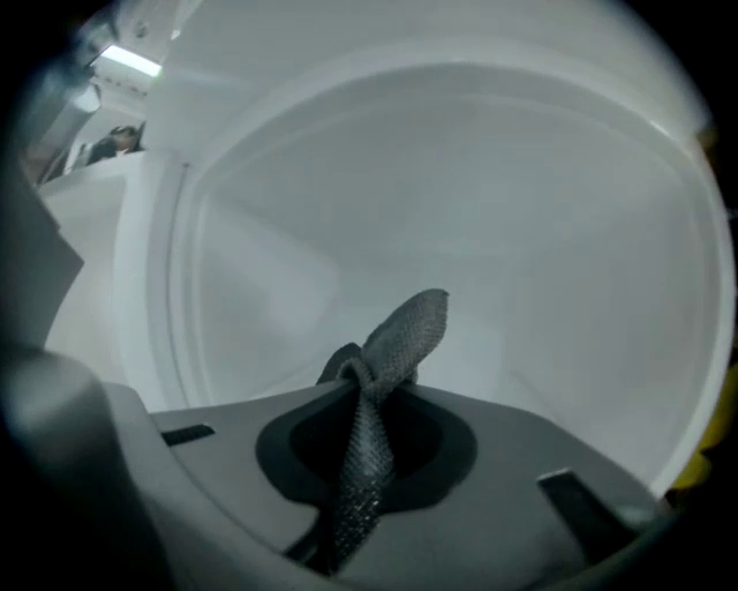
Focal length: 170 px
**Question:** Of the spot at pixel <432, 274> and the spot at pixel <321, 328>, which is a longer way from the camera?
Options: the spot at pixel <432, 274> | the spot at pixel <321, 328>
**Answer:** the spot at pixel <321, 328>

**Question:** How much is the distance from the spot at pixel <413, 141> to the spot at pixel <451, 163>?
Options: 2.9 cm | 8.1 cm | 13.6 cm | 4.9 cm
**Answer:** 4.9 cm

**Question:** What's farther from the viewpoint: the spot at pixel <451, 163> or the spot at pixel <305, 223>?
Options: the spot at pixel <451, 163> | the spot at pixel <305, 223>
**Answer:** the spot at pixel <305, 223>

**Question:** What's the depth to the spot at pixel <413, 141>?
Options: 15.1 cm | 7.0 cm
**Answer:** 15.1 cm

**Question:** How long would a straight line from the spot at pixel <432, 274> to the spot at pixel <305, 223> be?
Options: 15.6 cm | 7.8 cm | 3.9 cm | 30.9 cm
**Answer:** 15.6 cm

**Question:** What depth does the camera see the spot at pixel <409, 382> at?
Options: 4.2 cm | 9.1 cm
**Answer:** 9.1 cm

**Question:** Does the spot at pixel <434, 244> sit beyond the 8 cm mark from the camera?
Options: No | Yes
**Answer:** Yes

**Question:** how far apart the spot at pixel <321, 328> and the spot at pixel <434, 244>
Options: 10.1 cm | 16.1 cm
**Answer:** 16.1 cm

